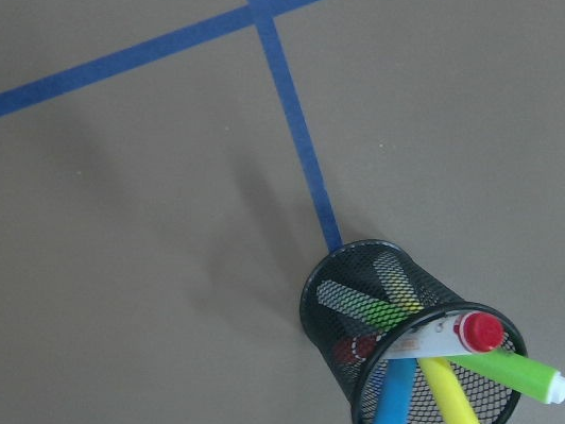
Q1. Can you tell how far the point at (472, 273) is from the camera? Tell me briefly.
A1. Estimated at 33 cm.

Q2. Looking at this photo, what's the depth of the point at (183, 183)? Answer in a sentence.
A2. It's roughly 27 cm from the lens.

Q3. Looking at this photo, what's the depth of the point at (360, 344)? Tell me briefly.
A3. Close to 25 cm.

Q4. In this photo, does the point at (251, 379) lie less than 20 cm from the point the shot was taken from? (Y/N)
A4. N

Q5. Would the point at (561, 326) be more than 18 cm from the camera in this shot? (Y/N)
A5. Y

